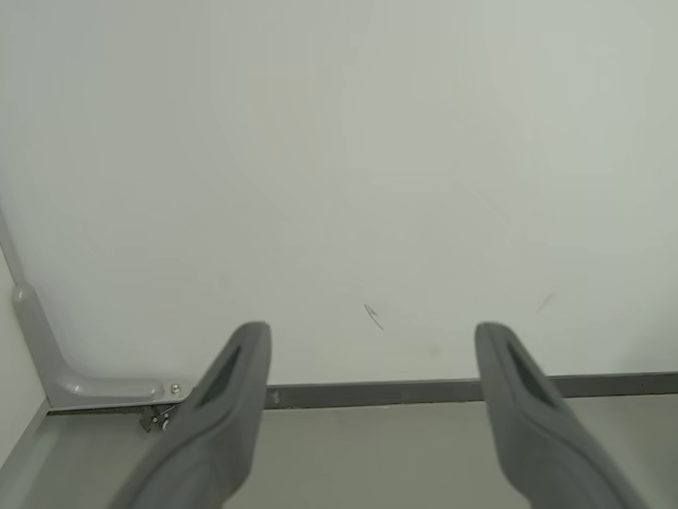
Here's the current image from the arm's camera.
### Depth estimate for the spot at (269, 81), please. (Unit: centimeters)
Close to 66.7 centimeters.

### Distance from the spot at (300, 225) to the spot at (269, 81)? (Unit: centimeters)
Looks like 19.2 centimeters.

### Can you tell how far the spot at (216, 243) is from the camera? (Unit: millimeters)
Roughly 759 millimeters.

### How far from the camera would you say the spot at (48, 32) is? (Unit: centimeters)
About 65.5 centimeters.

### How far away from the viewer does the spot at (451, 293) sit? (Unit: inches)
The depth is 30.9 inches.

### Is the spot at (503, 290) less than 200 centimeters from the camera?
Yes.

